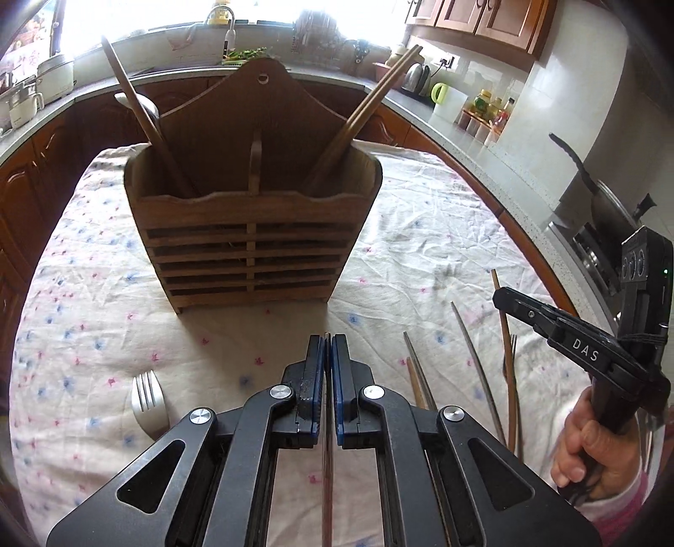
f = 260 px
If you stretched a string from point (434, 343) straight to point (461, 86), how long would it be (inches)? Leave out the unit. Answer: 59.5
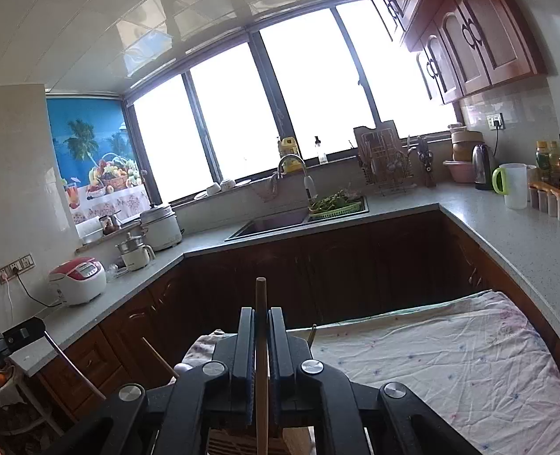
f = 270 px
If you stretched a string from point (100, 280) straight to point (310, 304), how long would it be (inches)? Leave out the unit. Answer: 44.4
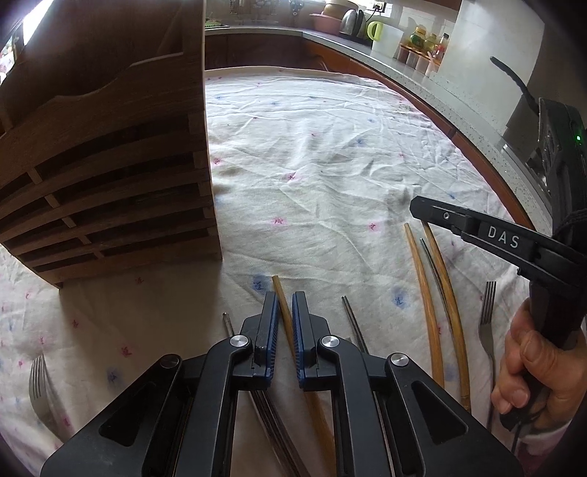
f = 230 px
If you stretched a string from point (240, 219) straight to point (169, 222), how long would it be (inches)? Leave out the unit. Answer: 2.5
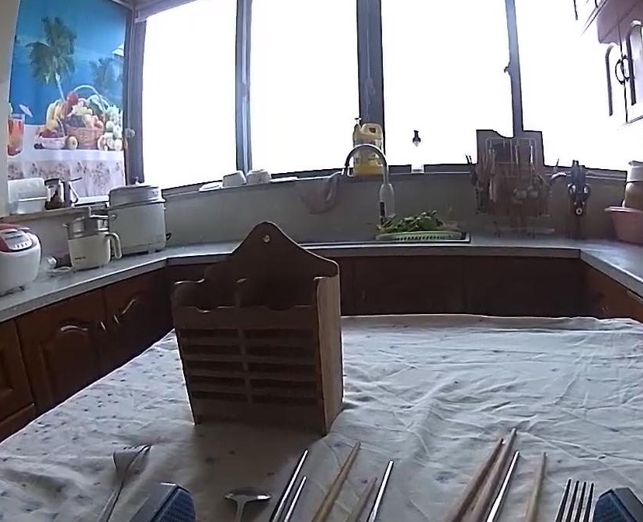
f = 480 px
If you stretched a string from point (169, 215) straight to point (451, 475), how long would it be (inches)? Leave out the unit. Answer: 89.1
